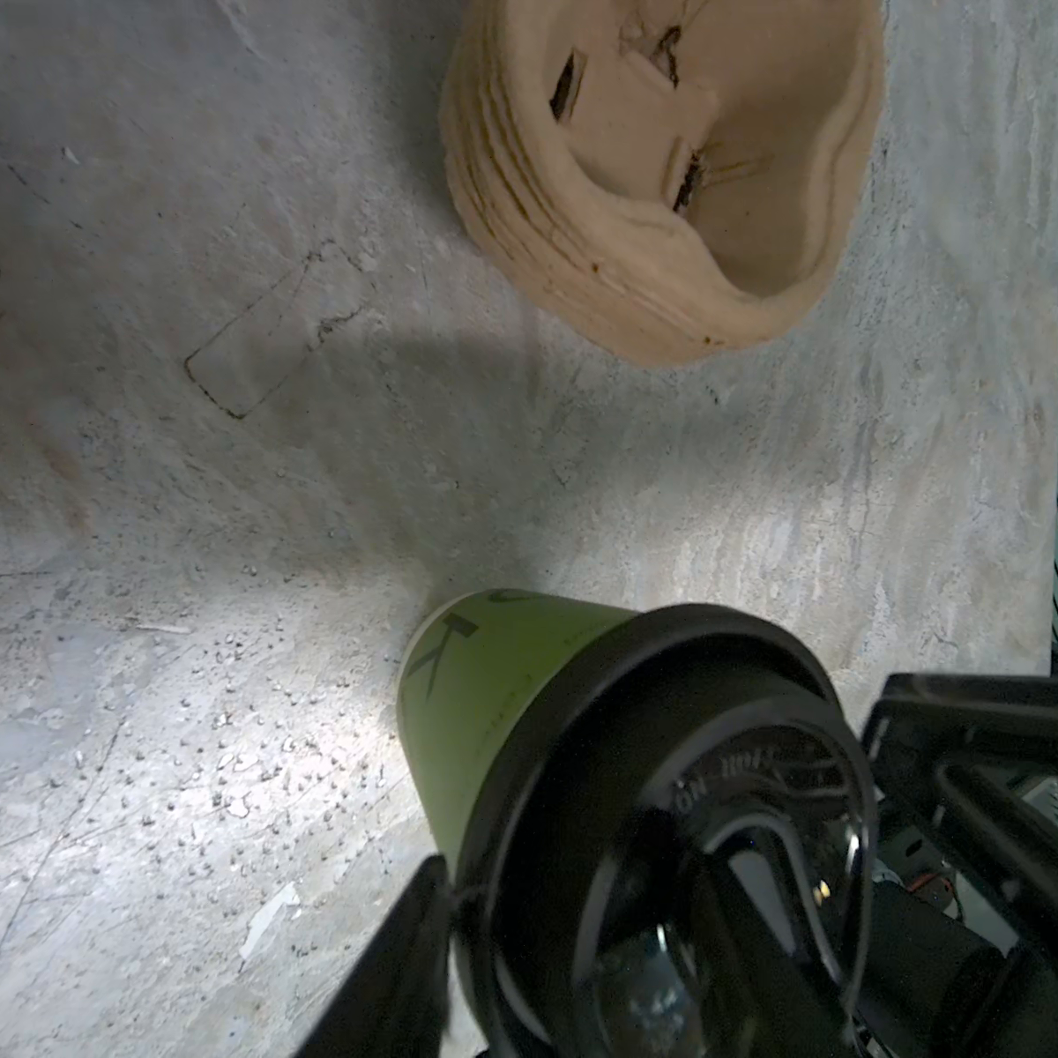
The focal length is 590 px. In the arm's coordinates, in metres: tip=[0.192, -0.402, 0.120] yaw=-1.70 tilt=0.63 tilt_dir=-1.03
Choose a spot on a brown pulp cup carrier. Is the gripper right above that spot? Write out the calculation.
Brown pulp cup carrier: pixel (659, 134)
Going straight down, the gripper lands at: (563, 876)
Error right in the image: about 0.076 m
Error up in the image: about 0.158 m
Image right, in the arm's axes = (cos(yaw), sin(yaw)) = (cos(-1.70), sin(-1.70)) = (-0.129, -0.992)
Image up, in the arm's axes = (-sin(yaw), cos(yaw)) = (0.992, -0.129)
Move = error right * image right + error up * image up = 0.076 * (-0.129, -0.992) + 0.158 * (0.992, -0.129) = (0.147, -0.096) m
New position = tip + move = (0.192, -0.402) + (0.147, -0.096) = (0.339, -0.498) m
Length of the move = sqrt(0.147^2 + (-0.096)^2) = 0.176 m
Lined up (within 0.02 m)? 0.176 >= 0.02, so no
